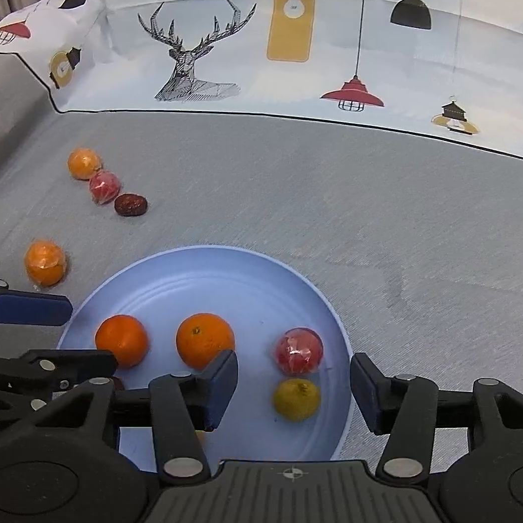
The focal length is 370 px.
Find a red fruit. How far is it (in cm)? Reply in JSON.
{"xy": [298, 350], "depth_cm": 21.8}
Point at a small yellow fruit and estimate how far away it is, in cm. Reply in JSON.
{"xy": [296, 400], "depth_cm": 20.7}
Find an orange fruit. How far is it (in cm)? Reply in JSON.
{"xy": [204, 334], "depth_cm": 22.0}
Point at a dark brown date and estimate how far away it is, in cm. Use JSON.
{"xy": [129, 204], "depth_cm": 32.2}
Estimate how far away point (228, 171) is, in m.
0.364
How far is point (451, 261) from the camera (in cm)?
29.2
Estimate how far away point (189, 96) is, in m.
0.462
